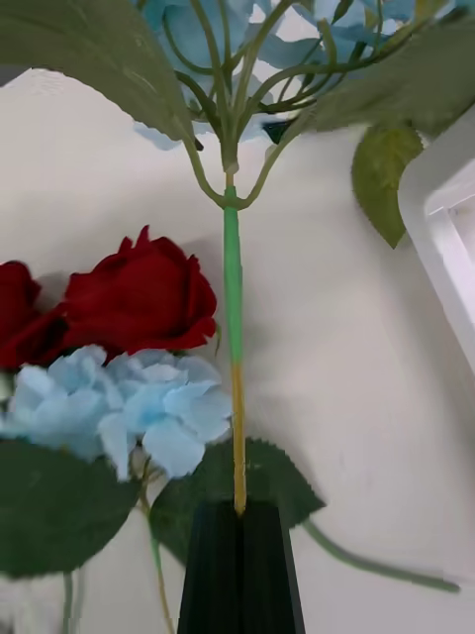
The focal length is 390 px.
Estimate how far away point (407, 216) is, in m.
0.199
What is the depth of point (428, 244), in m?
0.193
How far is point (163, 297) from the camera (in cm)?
20.6
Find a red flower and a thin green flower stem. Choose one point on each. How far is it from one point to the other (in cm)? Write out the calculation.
Red flower: at (145, 293), depth ≈ 20.2 cm
Thin green flower stem: at (316, 533), depth ≈ 25.2 cm
Gap across the image ≈ 18.2 cm
Depth gap = 25.2 - 20.2 = 5.0 cm
Total distance = √(gap across the image² + depth gap²) = √(18.2² + 5.0²) = 18.9 cm
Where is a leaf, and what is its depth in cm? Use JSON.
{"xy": [267, 472], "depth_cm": 25.0}
